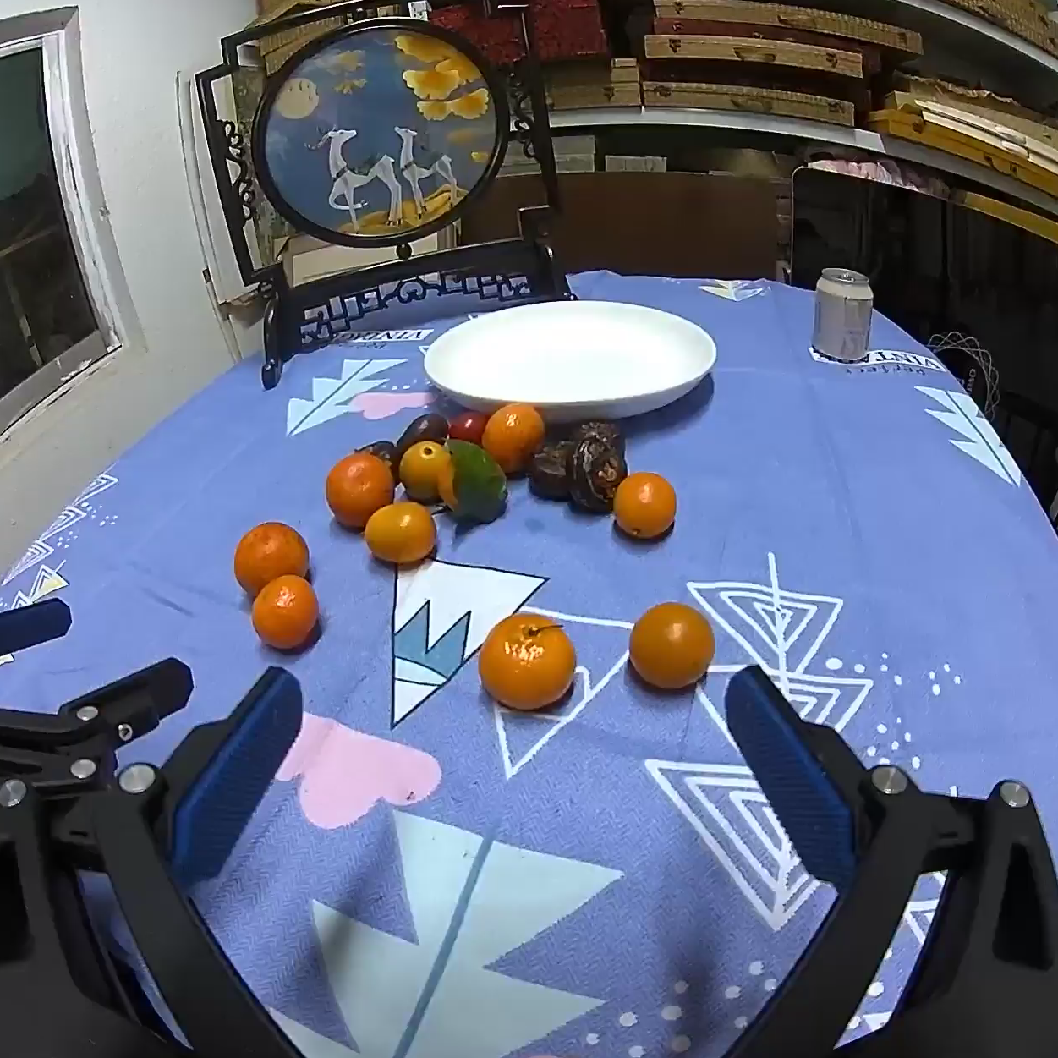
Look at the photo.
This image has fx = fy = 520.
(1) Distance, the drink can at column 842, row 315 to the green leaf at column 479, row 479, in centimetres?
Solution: About 41 cm
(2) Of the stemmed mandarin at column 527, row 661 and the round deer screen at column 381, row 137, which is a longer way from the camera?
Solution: The round deer screen
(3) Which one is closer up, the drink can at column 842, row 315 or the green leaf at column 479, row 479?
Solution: The green leaf
